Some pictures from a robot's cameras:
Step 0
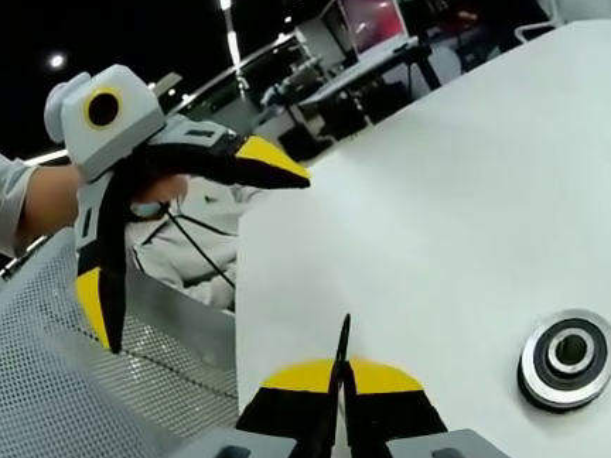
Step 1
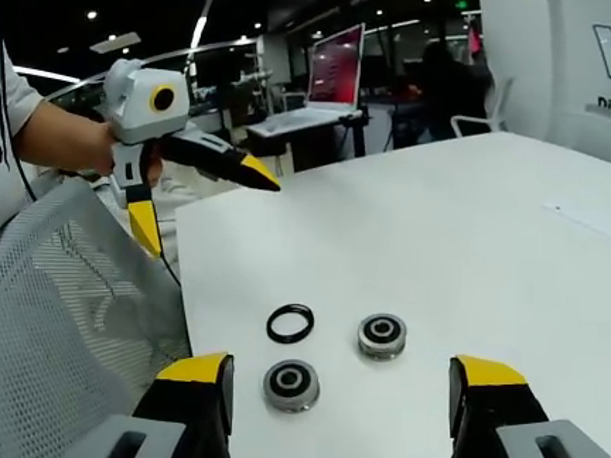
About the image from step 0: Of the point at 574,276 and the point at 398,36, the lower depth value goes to the point at 574,276.
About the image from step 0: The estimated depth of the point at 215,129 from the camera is 8 inches.
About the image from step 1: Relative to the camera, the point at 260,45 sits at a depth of 173 inches.
